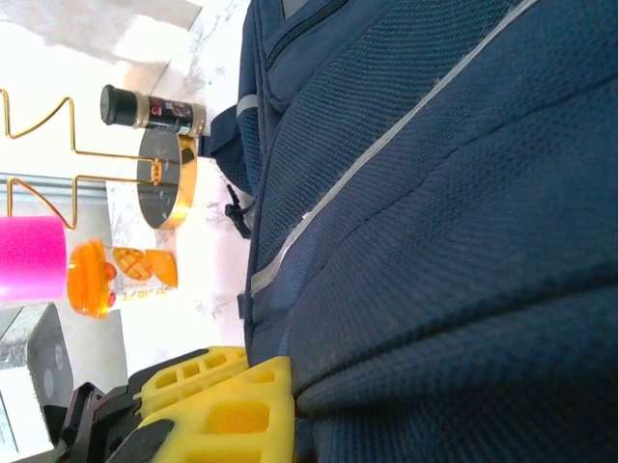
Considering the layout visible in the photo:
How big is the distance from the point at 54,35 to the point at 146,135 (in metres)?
0.149

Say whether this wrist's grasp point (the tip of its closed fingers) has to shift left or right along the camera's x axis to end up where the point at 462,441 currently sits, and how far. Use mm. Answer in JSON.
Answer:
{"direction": "right", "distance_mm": 22}

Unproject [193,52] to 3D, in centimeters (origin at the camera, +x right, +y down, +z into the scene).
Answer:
(-14.4, -22.8, 47.2)

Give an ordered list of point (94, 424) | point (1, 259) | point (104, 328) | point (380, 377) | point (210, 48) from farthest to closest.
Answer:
point (104, 328), point (210, 48), point (1, 259), point (94, 424), point (380, 377)

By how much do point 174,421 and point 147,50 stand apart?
1.801 ft

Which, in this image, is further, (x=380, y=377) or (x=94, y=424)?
(x=94, y=424)

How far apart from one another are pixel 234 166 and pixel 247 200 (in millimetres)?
50

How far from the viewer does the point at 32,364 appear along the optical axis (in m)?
0.132

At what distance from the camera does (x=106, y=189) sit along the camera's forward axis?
0.750 m

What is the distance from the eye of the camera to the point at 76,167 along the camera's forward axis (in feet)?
2.349

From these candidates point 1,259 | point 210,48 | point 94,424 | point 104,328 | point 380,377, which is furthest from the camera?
point 104,328

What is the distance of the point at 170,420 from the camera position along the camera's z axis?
64 mm

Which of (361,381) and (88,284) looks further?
(88,284)

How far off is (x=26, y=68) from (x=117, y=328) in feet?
1.542

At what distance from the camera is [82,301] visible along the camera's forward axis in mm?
430

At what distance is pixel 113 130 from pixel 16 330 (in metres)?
0.591

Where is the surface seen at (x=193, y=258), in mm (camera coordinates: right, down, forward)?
(-144, 30, 473)

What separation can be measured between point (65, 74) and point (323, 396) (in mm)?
589

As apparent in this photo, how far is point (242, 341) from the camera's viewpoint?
389mm

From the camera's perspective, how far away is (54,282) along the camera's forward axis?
363mm

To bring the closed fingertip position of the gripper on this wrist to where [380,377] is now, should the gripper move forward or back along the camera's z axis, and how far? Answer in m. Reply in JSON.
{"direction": "back", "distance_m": 0.027}

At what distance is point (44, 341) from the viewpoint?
14.8cm

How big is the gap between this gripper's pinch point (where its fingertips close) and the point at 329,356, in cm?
1.9

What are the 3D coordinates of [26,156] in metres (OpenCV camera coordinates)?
(-0.482, -0.133, 0.643)

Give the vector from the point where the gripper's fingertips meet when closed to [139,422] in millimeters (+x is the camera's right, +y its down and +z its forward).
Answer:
(-75, 47, 73)

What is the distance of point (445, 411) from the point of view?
0.060m

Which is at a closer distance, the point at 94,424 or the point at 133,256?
the point at 94,424
